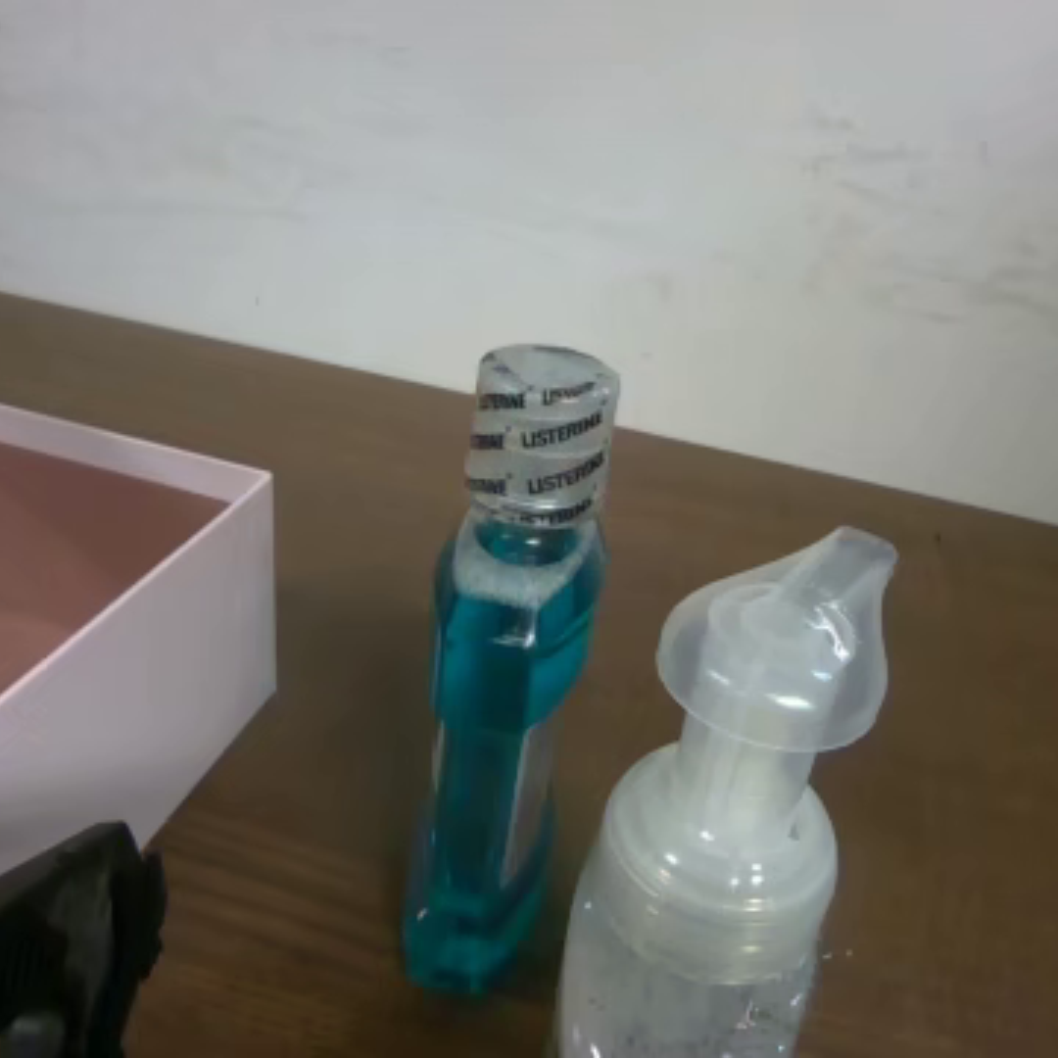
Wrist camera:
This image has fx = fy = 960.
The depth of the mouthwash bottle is 211 mm.
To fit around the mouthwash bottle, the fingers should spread 32 mm.
